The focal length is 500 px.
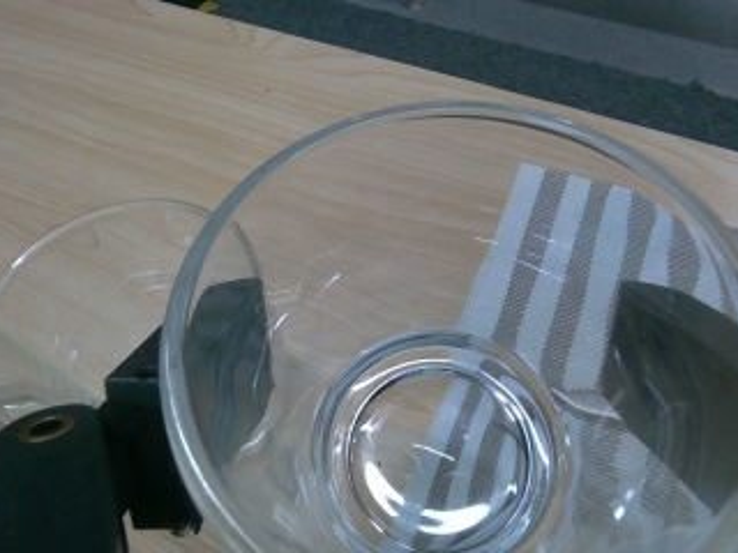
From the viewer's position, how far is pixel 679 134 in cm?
108.2

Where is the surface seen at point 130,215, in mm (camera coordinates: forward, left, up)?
(260, 121, 31)

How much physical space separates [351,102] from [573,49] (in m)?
1.19

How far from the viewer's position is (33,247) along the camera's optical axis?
9.93 inches

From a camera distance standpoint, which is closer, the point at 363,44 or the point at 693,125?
the point at 693,125

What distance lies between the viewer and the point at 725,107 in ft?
3.67

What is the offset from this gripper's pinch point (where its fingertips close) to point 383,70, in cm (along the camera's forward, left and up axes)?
(19.9, 0.5, 13.5)

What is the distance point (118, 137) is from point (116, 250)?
8.1 cm

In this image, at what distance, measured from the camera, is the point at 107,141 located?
0.29m

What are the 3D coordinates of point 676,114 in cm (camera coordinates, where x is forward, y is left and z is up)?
(111.2, -71.2, 37.6)

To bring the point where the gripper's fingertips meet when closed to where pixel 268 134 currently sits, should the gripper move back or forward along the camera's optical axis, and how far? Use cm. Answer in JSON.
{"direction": "forward", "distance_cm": 17.4}

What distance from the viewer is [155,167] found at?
277 millimetres

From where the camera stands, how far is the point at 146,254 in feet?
0.81

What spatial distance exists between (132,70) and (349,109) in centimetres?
14.4

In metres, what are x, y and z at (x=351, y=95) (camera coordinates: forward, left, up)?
(0.300, 0.010, 0.108)

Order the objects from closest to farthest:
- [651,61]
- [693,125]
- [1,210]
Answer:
1. [1,210]
2. [693,125]
3. [651,61]

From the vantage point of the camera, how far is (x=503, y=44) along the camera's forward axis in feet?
4.17

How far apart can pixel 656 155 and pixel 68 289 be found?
0.31 m

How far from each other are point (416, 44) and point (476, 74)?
7.47 inches

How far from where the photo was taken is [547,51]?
124.7 cm

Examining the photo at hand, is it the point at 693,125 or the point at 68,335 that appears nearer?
the point at 68,335

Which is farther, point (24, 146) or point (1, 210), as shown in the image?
point (24, 146)

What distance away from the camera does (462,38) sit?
1292 mm

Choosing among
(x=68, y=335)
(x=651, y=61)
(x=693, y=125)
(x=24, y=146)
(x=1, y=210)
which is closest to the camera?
(x=68, y=335)

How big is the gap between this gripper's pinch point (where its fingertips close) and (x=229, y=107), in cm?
23.7

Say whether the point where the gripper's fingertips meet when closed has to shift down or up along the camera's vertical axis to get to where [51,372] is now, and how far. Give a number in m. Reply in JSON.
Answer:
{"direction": "down", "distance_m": 0.034}

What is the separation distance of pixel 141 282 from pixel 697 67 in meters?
1.43
